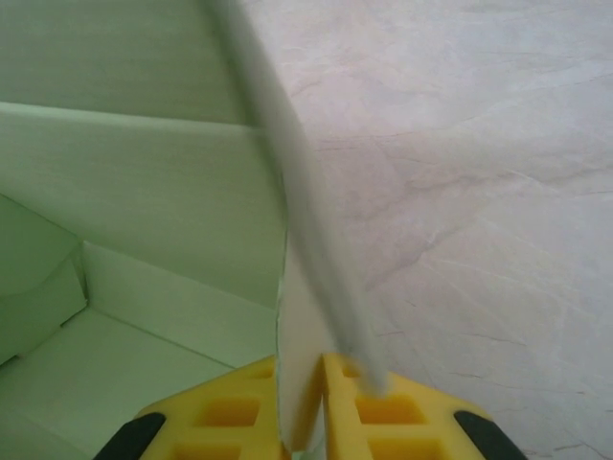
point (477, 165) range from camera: 0.200 m
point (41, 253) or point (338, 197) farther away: Point (338, 197)
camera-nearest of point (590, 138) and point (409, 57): Point (590, 138)
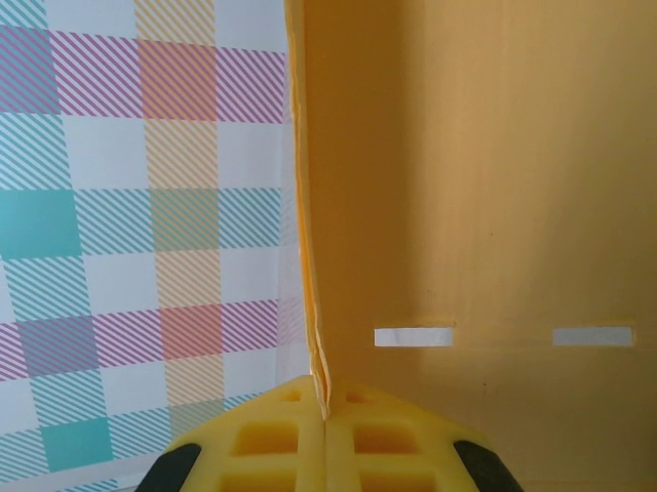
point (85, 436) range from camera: 0.610 m
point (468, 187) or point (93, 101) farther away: Point (93, 101)
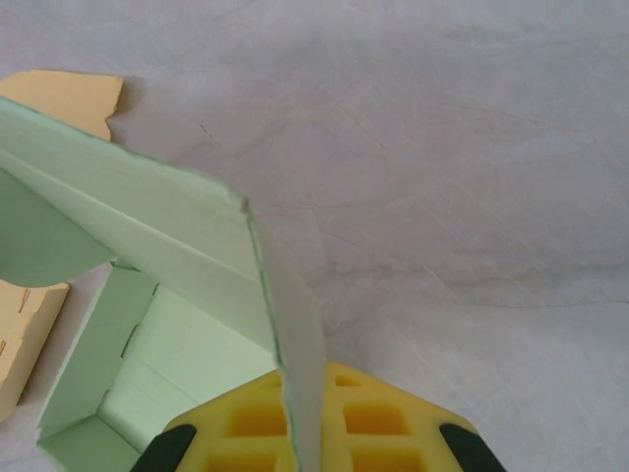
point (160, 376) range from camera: 0.235 m
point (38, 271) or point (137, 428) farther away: Point (137, 428)
